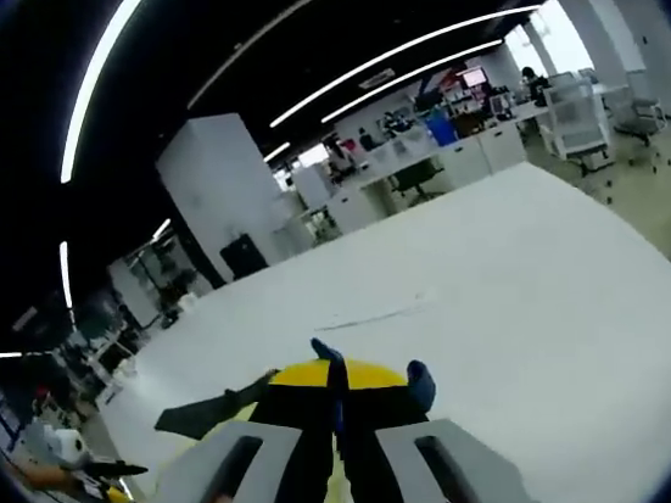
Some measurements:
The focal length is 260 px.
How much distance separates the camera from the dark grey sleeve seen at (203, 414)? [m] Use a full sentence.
The distance between the camera and the dark grey sleeve seen at (203, 414) comes out to 0.479 meters.
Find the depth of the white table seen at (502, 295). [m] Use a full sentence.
The white table seen at (502, 295) lies at roughly 0.371 meters from the camera.
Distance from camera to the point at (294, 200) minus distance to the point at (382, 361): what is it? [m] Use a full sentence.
The depth offset of the point at (294, 200) relative to the point at (382, 361) is 2.404 meters.
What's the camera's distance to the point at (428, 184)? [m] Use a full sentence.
From the look of it, the point at (428, 184) is 3.201 meters from the camera.
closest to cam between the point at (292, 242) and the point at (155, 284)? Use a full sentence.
In the depth comparison of the point at (292, 242) and the point at (155, 284), the closer one is the point at (292, 242).
